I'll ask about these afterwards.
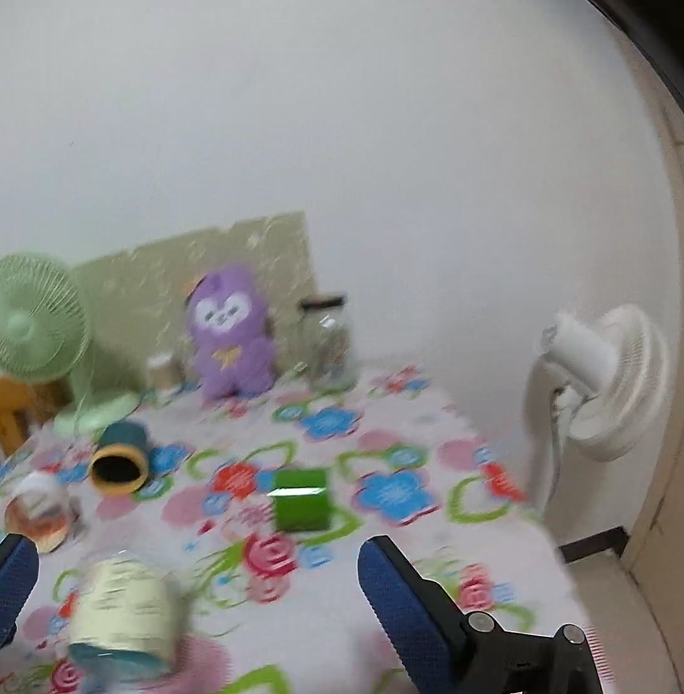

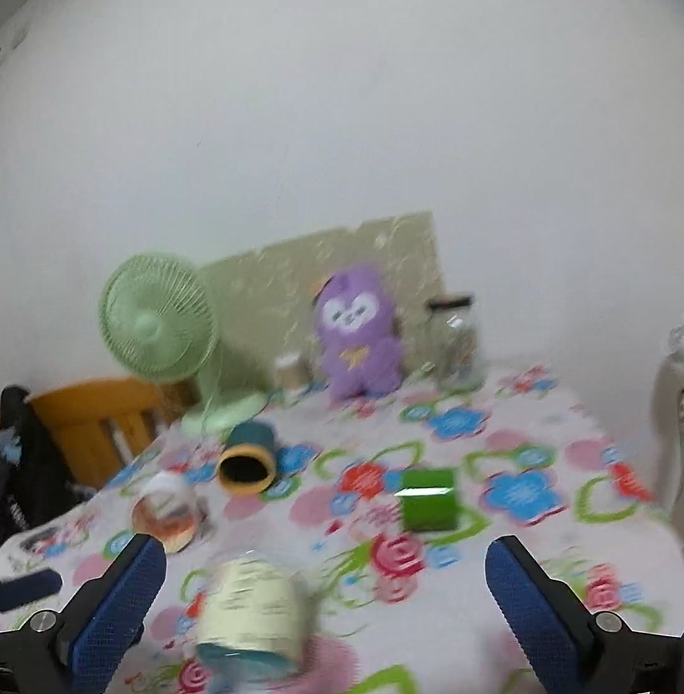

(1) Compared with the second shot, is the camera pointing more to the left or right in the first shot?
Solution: right
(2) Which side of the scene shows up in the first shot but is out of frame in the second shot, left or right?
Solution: right
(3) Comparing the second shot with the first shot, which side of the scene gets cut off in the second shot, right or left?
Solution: right
